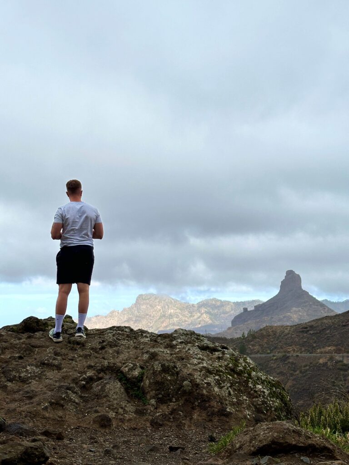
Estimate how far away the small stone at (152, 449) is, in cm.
453.1
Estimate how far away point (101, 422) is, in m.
5.133
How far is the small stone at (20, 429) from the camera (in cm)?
419.9
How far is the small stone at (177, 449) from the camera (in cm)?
462.1
